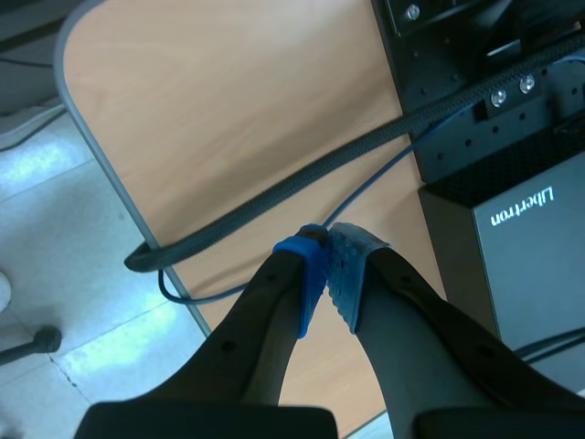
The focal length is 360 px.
the spot at pixel (67, 152) depth ... 906 mm
the black box at (521, 230) distance from lens ... 282 mm
the spot at pixel (547, 275) distance from viewpoint ... 302 mm
